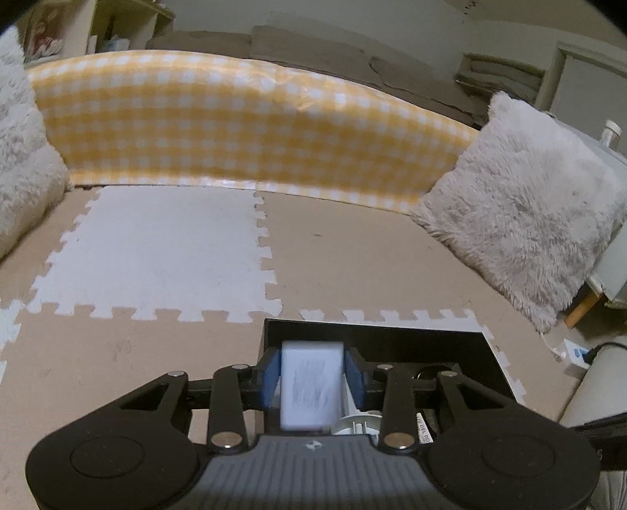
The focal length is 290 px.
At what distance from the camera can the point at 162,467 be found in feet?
0.152

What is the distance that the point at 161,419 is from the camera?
0.065m

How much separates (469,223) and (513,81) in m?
1.594

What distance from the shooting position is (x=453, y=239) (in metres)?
0.493

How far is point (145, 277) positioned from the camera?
28.1 centimetres

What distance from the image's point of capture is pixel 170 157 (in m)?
0.414

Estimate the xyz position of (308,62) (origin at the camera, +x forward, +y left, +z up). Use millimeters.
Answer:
(1179, 20, 1149)

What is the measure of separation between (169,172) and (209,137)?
0.326 feet

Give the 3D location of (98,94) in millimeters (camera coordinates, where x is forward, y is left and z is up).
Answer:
(279, 324, 290)

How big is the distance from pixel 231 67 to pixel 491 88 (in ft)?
6.106

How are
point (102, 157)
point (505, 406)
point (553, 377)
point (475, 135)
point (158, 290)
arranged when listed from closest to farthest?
point (505, 406) < point (158, 290) < point (553, 377) < point (102, 157) < point (475, 135)

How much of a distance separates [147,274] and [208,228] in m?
0.119

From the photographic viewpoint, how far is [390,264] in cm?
41.8

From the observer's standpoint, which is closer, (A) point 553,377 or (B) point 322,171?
(A) point 553,377

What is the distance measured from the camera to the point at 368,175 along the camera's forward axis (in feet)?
1.686

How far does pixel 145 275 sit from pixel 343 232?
29.5 centimetres

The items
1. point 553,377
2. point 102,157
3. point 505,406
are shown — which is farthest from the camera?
point 102,157

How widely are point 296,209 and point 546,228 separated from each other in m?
0.428

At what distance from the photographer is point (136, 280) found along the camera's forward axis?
0.274 m

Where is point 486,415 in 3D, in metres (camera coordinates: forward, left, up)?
(0.064, -0.047, -0.035)

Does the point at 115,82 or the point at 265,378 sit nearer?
the point at 265,378

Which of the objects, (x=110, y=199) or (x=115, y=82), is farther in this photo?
(x=110, y=199)

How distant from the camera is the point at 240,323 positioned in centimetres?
27.1
